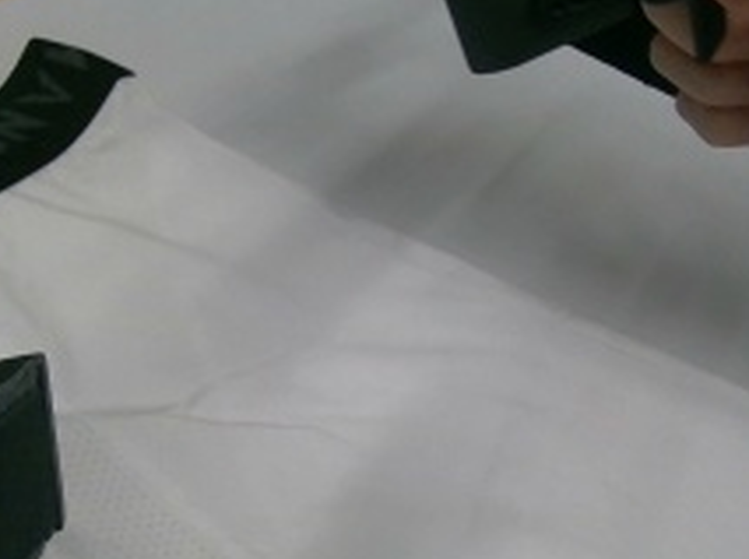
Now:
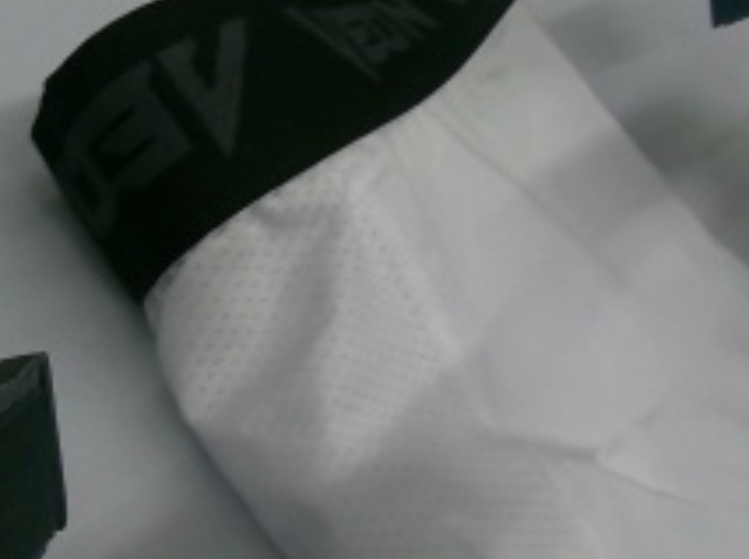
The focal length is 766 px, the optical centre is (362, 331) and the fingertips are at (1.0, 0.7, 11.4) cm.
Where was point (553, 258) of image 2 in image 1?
[156, 269]
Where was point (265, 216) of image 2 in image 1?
out of view
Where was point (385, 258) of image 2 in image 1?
out of view
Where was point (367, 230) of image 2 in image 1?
out of view
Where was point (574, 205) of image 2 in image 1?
[188, 225]
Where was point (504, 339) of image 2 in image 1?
[86, 341]
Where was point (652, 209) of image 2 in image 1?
[275, 207]
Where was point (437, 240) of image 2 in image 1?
[6, 286]
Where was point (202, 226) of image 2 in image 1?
out of view
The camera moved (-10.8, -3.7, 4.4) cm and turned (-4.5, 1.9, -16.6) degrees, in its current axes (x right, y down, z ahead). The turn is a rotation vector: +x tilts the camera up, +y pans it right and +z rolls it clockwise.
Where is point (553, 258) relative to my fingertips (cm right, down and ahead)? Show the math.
Match in image 1: (156, 269)
Lens distortion: small
Without the rotation = (156, 269) rotated by (4.5, -1.9, 16.6) degrees = (162, 146)
Disparity in x = 162 - 553 = -391 px
Pixels from centre = 162 - 362 = -200 px
Depth = (focal length * move right - pixels from centre * move ahead) / disparity = (766 * (-10.8) - (-200) * 4.4) / (-391) = (-8272.8 - (-880)) / (-391) = -7392.8 / (-391) = 18.9 cm
Right of the camera = (x - centre x) * depth / focal length = (553 - 362) * 18.9 / 766 = 4.7 cm
Down from the camera = (y - centre y) * depth / focal length = (258 - 331) * 18.9 / 766 = -1.8 cm
Offset = (right, down, depth) - fingertips = (4.7, -1.8, 18.9) - (1.0, 0.7, 11.4) = (3.7, -2.5, 7.5) cm
Between the fingers? no
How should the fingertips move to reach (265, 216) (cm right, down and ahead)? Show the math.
Match in image 1: out of view, so can't triangulate
Depth by eye: about 12.5 cm
Right of the camera = (x - centre x) * depth / focal length = (265 - 362) * 12.5 / 766 = -1.6 cm
Down from the camera = (y - centre y) * depth / focal length = (216 - 331) * 12.5 / 766 = -1.9 cm
Offset = (right, down, depth) - fingertips = (-1.6, -1.9, 12.5) - (1.0, 0.7, 11.4) = (-2.6, -2.6, 1.1) cm
Between the fingers? no
